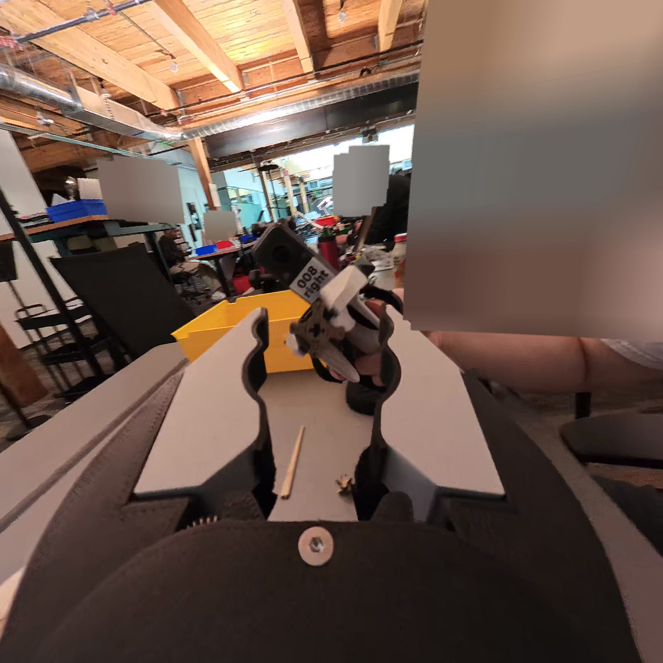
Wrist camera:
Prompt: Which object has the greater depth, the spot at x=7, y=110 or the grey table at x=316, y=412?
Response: spot at x=7, y=110

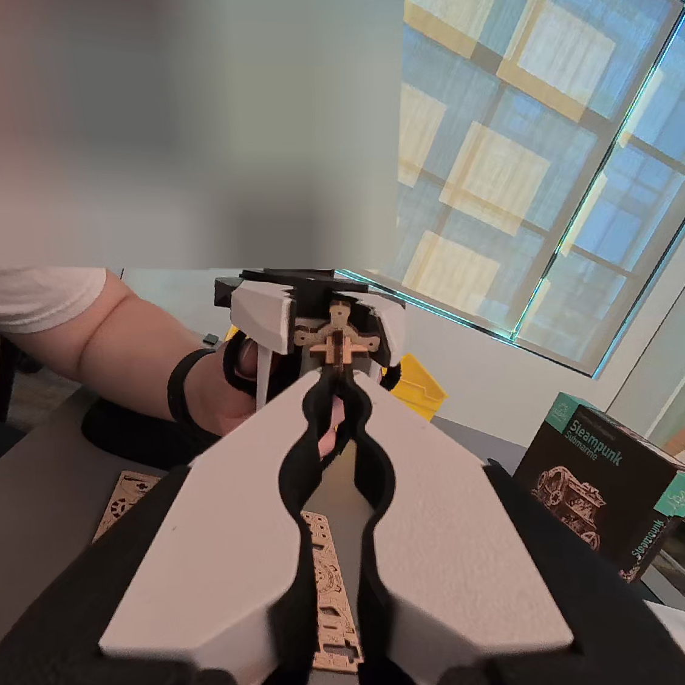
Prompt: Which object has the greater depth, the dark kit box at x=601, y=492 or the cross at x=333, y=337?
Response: dark kit box

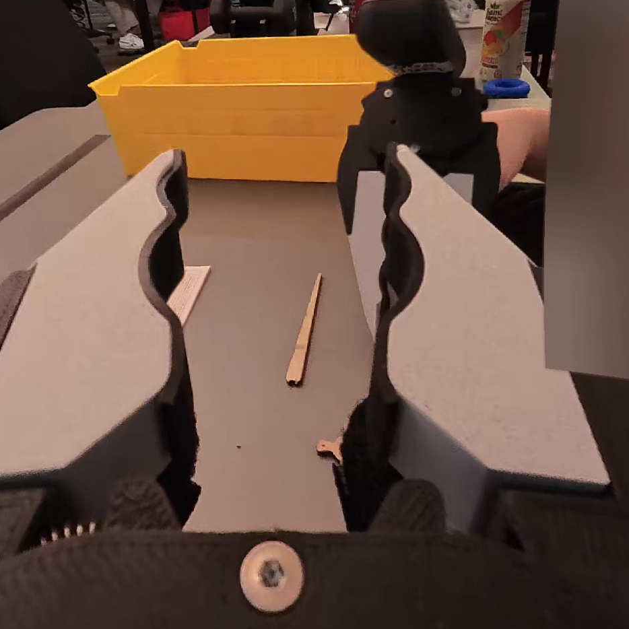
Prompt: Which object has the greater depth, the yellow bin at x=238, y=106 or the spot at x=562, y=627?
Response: yellow bin at x=238, y=106

